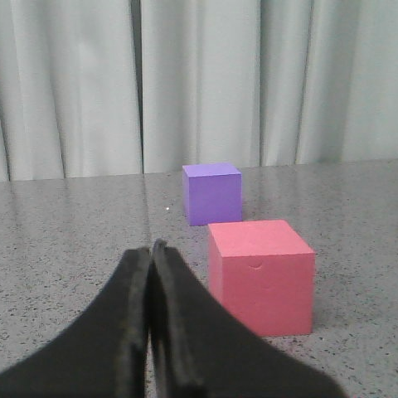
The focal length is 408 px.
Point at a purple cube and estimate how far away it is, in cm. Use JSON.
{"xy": [213, 192], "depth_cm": 46.7}
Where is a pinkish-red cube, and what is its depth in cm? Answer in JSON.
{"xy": [262, 275], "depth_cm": 26.7}
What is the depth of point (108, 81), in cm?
69.2
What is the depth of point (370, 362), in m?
0.251
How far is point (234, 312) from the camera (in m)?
0.275
